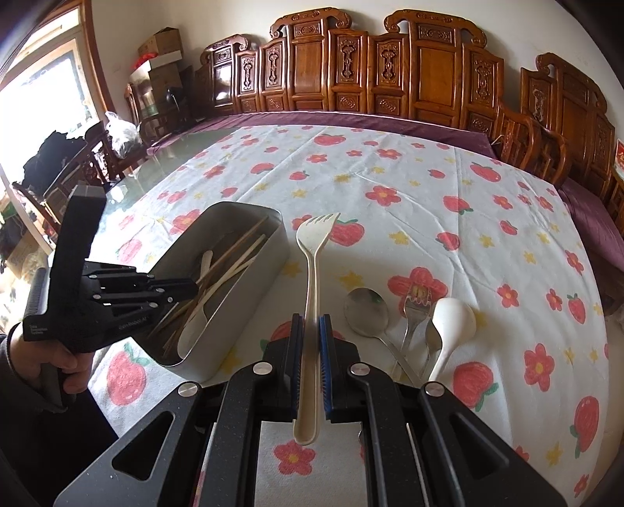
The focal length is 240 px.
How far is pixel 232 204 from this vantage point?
0.996 feet

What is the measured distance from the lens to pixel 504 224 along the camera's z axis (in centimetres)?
29.4

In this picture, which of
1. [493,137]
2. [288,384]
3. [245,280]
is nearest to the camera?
[288,384]

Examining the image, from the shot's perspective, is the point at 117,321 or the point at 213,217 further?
the point at 213,217

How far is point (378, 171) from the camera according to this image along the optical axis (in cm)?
41.6

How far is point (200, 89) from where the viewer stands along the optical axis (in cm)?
141.7

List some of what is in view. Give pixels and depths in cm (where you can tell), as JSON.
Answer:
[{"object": "cream plastic fork", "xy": [314, 250]}, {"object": "steel spoon", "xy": [366, 310], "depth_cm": 23.7}]

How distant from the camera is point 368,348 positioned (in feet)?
0.697

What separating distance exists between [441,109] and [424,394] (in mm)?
1276

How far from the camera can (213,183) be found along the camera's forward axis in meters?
0.464

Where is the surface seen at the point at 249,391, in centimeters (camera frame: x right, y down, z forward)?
(-2.0, 4.1, 6.7)

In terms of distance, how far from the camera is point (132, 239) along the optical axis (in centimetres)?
38.5

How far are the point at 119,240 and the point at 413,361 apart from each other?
0.561m

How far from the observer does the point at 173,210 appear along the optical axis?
425 millimetres

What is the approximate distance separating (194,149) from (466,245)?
80.0 cm

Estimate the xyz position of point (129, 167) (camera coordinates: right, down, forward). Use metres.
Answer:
(-1.360, -0.716, 1.319)

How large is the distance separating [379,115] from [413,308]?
117.8cm

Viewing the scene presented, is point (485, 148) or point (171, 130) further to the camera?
point (171, 130)
